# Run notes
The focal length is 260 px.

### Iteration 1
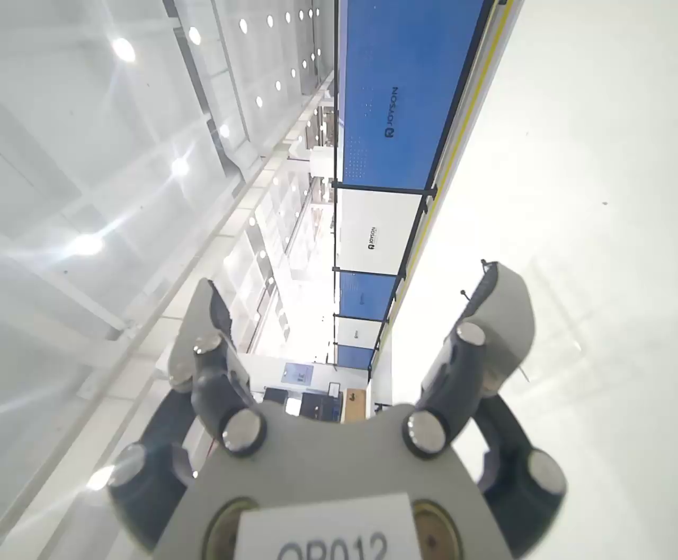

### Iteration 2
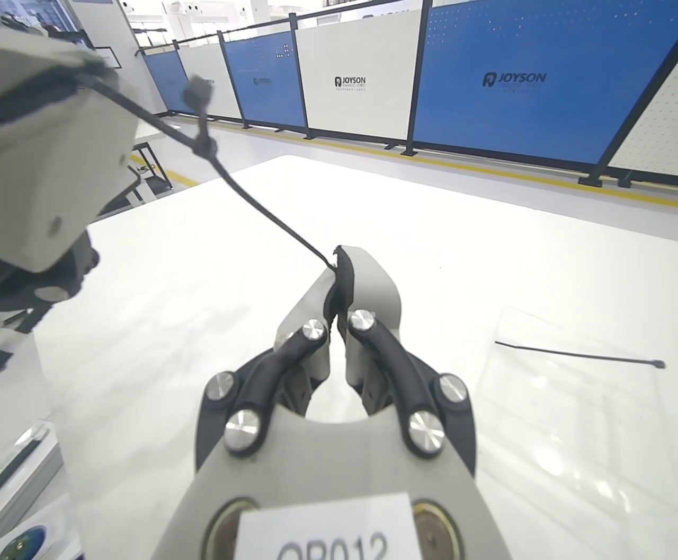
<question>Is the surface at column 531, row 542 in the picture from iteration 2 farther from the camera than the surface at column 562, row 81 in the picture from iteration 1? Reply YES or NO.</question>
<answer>NO.</answer>
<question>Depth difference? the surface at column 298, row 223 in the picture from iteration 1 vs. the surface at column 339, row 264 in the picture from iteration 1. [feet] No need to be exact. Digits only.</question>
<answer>5</answer>
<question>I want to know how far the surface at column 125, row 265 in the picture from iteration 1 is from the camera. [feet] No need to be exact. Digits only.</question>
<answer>8</answer>
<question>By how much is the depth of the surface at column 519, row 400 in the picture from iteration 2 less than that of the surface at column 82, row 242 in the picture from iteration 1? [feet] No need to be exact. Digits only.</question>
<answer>6</answer>
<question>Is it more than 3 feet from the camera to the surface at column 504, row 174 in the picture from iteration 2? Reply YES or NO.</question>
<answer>YES.</answer>
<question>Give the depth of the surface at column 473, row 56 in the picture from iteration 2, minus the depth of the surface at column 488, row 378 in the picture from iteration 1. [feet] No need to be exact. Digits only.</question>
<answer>5</answer>
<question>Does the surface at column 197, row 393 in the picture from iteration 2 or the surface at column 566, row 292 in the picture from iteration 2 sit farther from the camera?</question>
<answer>surface at column 566, row 292 in the picture from iteration 2</answer>
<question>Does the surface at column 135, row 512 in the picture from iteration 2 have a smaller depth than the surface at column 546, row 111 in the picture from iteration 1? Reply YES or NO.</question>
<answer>YES.</answer>
